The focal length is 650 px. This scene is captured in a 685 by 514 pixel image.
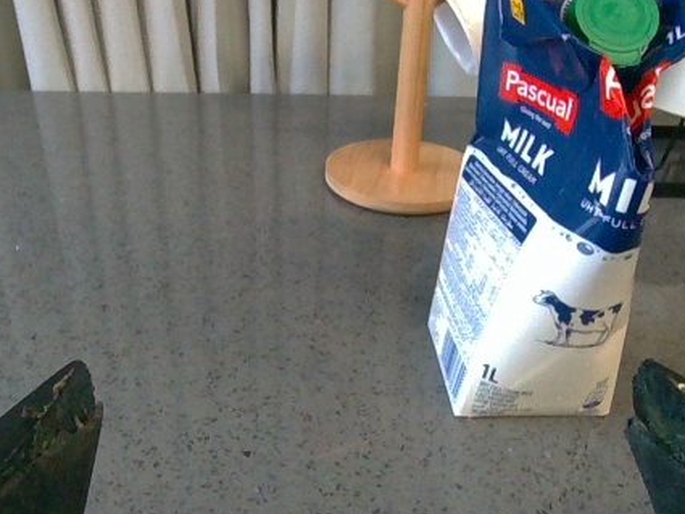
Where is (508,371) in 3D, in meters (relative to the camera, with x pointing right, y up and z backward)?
(0.071, -0.049, -0.285)

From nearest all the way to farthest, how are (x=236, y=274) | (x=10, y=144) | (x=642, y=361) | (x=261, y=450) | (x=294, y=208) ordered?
(x=261, y=450), (x=642, y=361), (x=236, y=274), (x=294, y=208), (x=10, y=144)

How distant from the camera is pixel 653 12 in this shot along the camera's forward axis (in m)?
0.228

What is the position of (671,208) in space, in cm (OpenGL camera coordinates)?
(25.4, 3.8, -51.4)

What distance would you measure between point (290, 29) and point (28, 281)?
0.417 meters

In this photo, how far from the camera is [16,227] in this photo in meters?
0.433

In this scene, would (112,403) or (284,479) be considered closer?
(284,479)

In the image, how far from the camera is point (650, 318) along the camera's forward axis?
15.29 inches

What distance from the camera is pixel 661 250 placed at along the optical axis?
1.498 feet

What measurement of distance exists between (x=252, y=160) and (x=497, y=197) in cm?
31.5

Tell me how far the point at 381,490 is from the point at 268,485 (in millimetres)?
47

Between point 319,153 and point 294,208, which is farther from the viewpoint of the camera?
point 319,153

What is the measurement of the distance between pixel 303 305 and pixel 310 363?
0.167 feet

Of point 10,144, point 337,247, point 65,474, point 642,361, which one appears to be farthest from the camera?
point 10,144

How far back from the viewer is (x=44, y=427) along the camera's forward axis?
0.079 metres

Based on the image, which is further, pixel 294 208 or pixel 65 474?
pixel 294 208

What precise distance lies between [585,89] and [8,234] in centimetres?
37.5

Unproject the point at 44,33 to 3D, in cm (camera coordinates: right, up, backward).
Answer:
(-32.0, 24.0, -65.7)

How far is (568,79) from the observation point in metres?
0.232

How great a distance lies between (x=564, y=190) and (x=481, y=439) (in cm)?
12.2

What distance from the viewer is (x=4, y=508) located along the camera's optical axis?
0.231ft

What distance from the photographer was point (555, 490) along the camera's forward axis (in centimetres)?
27.7

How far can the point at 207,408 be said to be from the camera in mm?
302
